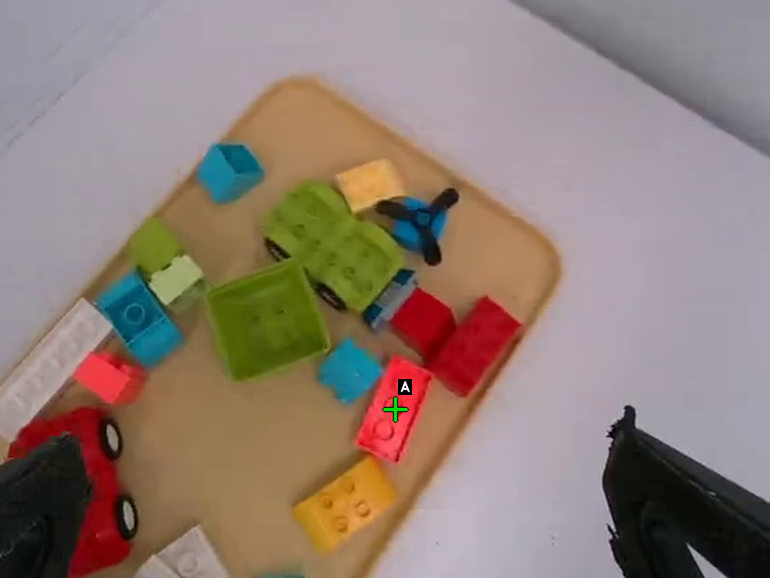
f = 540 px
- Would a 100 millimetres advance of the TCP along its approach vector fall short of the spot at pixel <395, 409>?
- Yes
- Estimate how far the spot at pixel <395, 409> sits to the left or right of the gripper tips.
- Right: 33 millimetres
